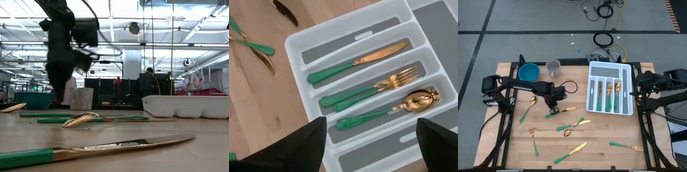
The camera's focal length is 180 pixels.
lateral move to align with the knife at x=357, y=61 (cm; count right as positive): -0.7
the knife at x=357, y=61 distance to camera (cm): 38.5
